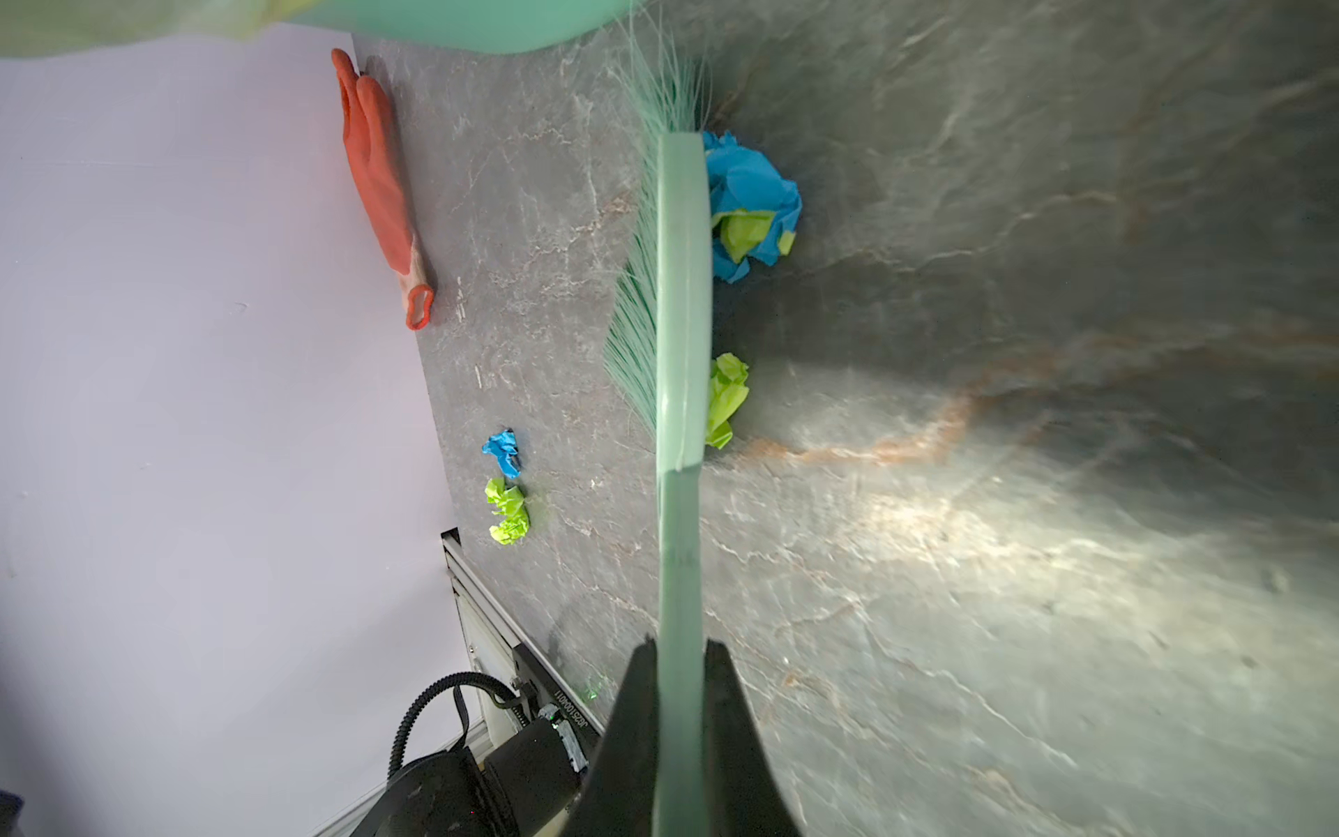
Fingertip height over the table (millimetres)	77
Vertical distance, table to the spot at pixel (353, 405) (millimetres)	59
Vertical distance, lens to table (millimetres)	123
